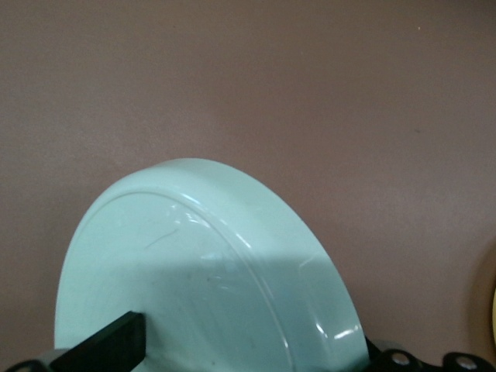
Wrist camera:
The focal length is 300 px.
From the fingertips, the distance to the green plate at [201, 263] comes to 7 cm.
